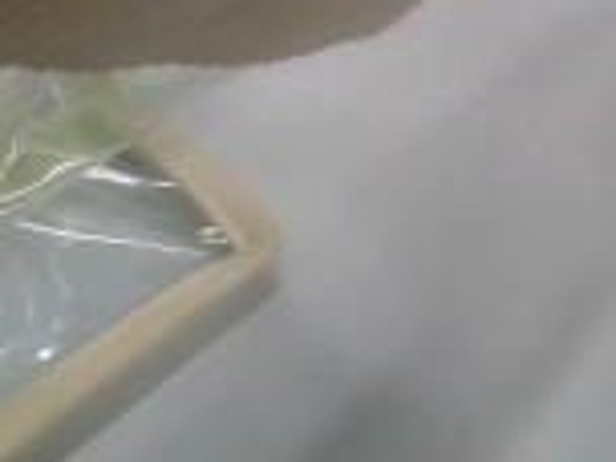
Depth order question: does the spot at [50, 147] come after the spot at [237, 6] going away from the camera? Yep
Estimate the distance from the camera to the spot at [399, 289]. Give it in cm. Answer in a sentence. The spot at [399, 289] sits 20.7 centimeters from the camera.
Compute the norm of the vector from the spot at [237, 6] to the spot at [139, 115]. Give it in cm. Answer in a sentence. The actual distance between the spot at [237, 6] and the spot at [139, 115] is close to 14.5 centimeters.
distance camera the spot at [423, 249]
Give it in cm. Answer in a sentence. The estimated depth of the spot at [423, 249] from the camera is 21.8 centimeters.
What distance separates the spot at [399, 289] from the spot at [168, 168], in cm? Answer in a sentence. The spot at [399, 289] and the spot at [168, 168] sit about 6.1 centimeters from each other.
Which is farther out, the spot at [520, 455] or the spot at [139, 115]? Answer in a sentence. Out of the spot at [520, 455] and the spot at [139, 115], the one further from the camera is the spot at [139, 115].
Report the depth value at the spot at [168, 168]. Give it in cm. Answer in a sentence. Seen from the camera, the spot at [168, 168] lies at a depth of 20.7 centimeters.
